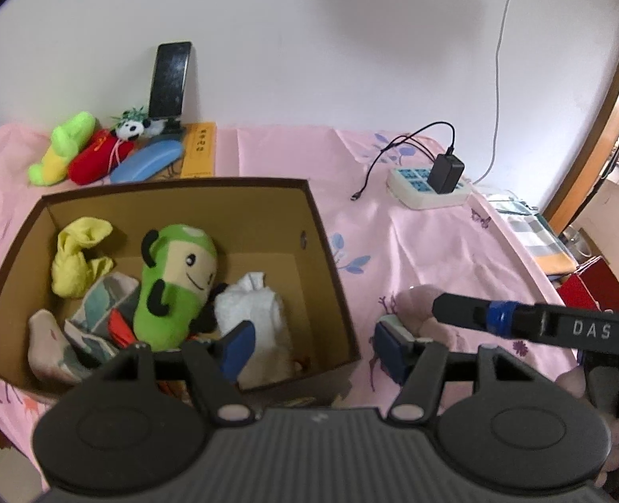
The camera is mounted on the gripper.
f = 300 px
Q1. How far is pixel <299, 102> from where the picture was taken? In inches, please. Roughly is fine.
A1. 24 in

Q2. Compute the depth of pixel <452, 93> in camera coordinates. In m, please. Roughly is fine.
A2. 0.66 m

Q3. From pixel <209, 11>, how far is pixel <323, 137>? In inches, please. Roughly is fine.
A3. 15 in

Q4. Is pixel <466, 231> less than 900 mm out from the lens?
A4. yes

